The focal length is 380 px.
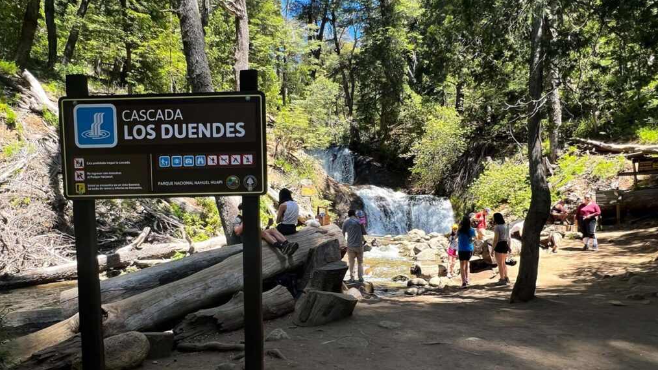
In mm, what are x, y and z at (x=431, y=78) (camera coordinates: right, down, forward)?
(7694, -8019, 28435)

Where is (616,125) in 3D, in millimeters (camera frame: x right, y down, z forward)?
(12797, -2657, 16805)

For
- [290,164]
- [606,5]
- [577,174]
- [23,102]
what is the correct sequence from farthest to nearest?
[290,164], [577,174], [23,102], [606,5]

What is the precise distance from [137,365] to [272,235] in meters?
2.74

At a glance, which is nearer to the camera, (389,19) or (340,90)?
(389,19)

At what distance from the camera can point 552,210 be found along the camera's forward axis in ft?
48.3

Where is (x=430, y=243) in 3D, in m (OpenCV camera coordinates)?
(4.32, 2.51, 16.06)

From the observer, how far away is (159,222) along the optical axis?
37.2 feet

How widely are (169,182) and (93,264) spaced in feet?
2.79

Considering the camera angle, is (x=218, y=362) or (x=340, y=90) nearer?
(x=218, y=362)

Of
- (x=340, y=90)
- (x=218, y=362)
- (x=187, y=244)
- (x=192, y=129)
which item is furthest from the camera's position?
(x=340, y=90)

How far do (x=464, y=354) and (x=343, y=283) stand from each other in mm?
3544

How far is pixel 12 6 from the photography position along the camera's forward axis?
57.0ft

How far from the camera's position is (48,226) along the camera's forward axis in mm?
9510

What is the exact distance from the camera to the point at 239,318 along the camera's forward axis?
4.58 metres

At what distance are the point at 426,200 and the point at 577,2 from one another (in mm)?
15746

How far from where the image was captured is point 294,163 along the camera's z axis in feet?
70.6

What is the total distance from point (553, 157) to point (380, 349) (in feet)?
56.5

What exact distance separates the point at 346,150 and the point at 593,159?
654 inches

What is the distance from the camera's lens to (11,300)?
699cm

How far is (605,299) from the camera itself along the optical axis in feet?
21.8

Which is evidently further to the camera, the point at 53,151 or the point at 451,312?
the point at 53,151

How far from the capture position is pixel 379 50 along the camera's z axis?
2724 centimetres
